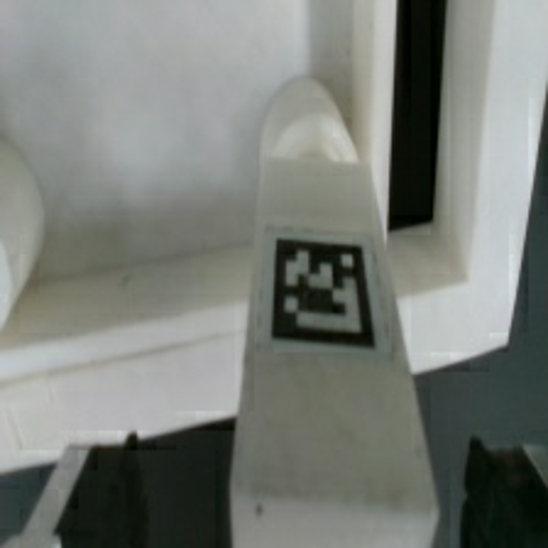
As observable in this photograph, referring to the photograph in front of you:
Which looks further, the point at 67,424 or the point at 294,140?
the point at 67,424

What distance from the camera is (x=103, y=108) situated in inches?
5.43

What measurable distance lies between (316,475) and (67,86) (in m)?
0.122

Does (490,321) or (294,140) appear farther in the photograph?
(490,321)

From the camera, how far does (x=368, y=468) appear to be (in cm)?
6.1

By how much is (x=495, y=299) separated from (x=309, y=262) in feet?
0.309

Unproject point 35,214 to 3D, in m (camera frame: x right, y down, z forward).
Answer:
(-0.089, -0.011, 0.142)

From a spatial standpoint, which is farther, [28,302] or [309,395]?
[28,302]

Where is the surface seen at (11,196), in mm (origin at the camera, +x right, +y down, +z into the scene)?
(-92, -14, 134)

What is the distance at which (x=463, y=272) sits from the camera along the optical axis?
14.2 centimetres

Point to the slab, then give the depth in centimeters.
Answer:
[324, 412], 6.6 centimeters

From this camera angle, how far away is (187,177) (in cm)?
14.7

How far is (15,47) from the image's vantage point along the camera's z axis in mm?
130

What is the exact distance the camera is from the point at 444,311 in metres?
0.143

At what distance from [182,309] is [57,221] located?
0.054 metres

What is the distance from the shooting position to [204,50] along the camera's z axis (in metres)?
0.135

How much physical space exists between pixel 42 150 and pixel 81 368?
47 mm

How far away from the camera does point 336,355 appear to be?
7.3 cm
